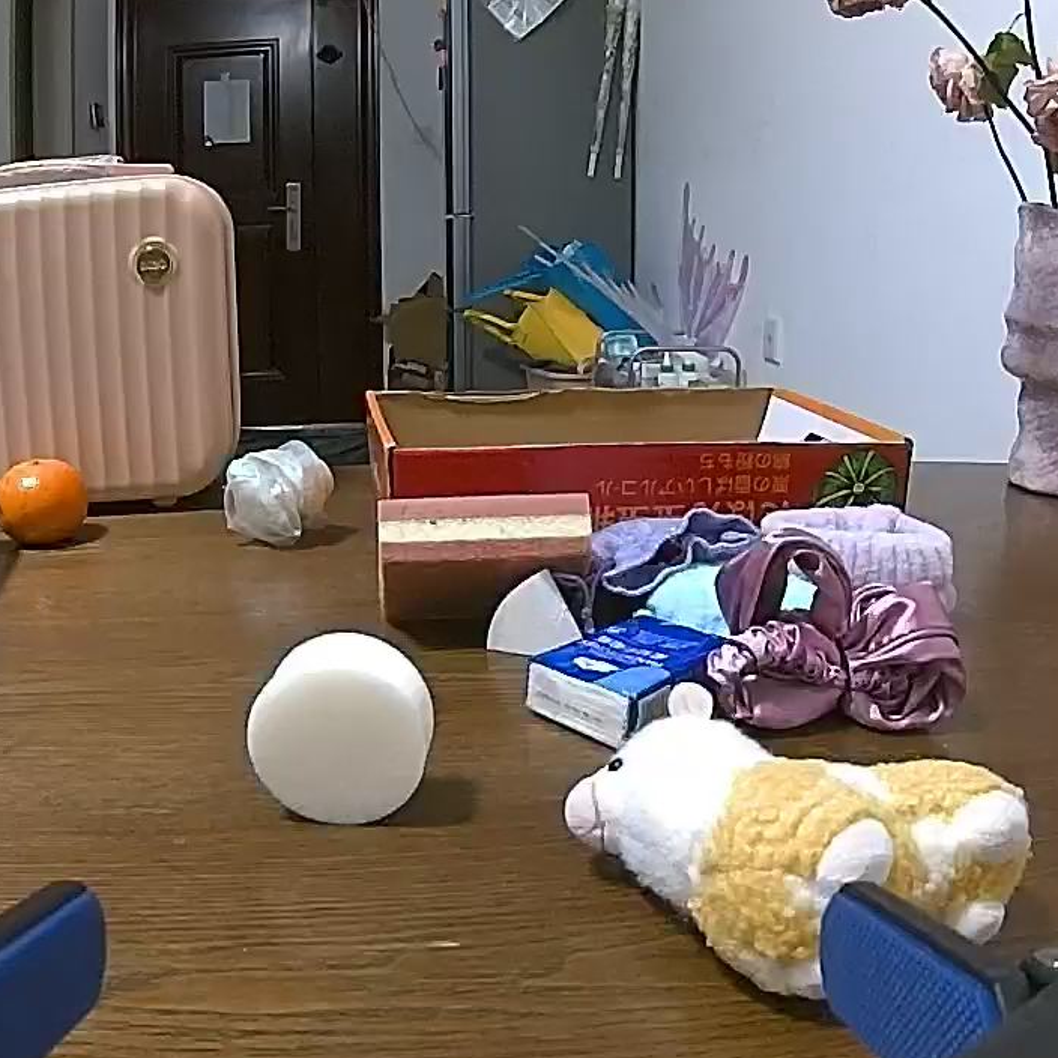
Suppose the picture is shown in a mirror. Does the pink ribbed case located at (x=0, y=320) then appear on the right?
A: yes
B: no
A: yes
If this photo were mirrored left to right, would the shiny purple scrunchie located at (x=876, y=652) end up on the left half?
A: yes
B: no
A: yes
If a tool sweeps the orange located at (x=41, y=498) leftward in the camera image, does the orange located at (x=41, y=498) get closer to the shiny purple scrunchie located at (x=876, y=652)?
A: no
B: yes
A: no
